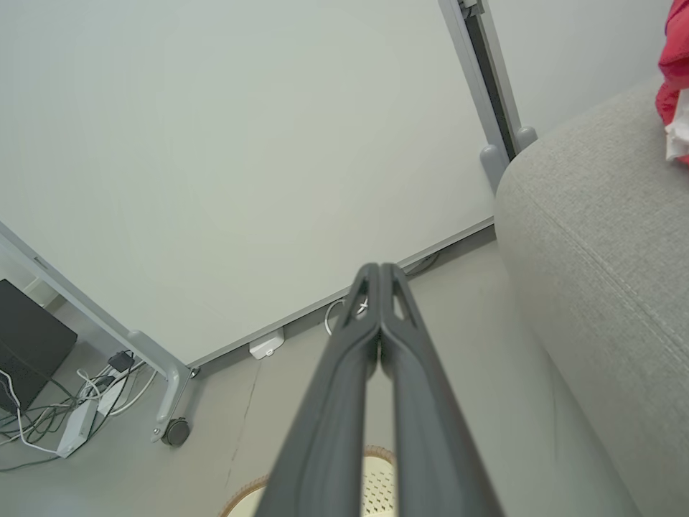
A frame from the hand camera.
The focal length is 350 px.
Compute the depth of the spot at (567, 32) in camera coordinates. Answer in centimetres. 58 cm
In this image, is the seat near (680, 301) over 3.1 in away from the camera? yes
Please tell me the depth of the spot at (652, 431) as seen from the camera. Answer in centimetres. 19 cm
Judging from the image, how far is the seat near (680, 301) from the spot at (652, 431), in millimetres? 84 mm
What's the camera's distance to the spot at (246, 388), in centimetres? 93 cm
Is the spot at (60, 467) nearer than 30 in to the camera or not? no
